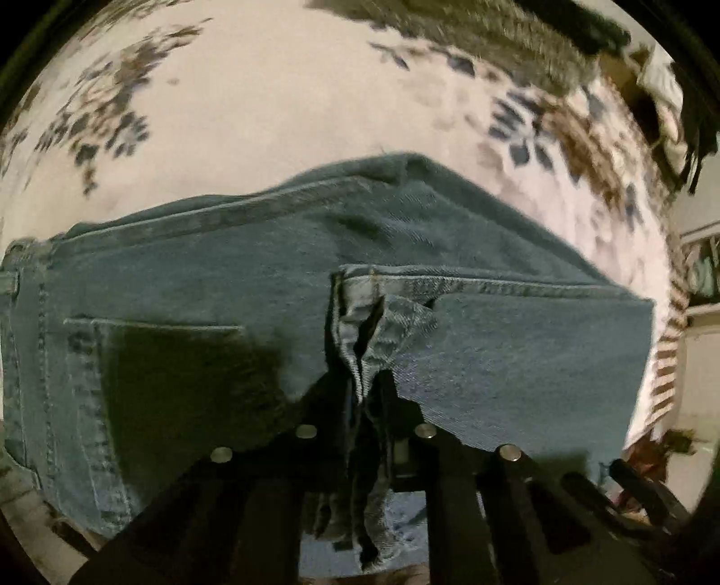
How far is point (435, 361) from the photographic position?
13.2cm

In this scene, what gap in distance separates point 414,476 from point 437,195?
0.428ft

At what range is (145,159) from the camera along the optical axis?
0.104m

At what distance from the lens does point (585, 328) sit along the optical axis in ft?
0.490

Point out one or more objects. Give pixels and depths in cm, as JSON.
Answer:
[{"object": "jeans", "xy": [270, 279], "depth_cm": 12.2}]

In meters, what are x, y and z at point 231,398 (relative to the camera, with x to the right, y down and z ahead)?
(-0.061, 0.044, 0.114)

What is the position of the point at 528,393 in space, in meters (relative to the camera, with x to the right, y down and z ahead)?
(0.099, 0.053, 0.136)

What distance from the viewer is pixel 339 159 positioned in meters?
0.127

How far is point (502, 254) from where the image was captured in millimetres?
142

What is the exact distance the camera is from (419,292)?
13.1 cm

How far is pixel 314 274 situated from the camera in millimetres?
125

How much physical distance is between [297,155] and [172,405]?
0.464 ft

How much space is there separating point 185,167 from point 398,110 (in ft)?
0.409

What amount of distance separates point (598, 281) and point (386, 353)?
181mm

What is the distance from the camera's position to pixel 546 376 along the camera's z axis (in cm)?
14.0
